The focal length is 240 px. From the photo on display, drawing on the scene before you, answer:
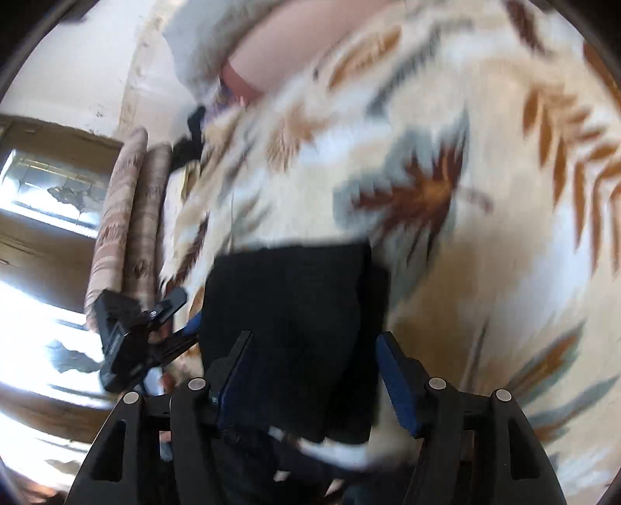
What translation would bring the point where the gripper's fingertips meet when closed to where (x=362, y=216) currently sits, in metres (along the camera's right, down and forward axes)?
(0.038, -0.081, 0.051)

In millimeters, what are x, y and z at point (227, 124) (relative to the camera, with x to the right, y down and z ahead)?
(-254, -446, 580)

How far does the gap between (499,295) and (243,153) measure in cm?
46.5

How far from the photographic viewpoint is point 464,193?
0.396 feet

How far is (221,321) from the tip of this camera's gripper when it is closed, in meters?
0.116

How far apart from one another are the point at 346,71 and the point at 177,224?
474 mm

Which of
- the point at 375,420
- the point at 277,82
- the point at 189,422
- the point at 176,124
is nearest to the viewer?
the point at 189,422

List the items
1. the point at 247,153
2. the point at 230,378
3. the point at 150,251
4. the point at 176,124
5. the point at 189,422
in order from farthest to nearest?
the point at 176,124
the point at 150,251
the point at 247,153
the point at 230,378
the point at 189,422

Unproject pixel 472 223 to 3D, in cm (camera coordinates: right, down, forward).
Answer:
(9.3, -2.9, 11.4)

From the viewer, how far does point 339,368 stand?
0.131 metres

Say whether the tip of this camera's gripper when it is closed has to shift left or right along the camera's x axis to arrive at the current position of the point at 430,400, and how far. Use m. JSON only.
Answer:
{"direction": "right", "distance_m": 0.039}

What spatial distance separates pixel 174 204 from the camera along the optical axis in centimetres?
63.7

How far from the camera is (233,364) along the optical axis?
0.088 metres

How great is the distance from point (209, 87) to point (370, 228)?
753mm

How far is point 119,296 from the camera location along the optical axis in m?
0.247

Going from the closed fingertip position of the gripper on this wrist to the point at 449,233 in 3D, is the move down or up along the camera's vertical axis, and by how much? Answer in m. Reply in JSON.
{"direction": "up", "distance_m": 0.061}

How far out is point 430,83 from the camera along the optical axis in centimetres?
14.9

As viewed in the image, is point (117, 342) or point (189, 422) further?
point (117, 342)

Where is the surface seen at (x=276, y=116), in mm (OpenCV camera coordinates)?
(-65, -287, 366)

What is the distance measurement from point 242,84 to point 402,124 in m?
0.612

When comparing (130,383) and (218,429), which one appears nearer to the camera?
(218,429)

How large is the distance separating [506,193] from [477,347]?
0.081 m

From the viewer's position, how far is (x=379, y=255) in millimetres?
162

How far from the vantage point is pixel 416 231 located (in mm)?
144

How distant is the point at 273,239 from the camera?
0.261 meters

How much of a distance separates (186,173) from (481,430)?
81.0 cm
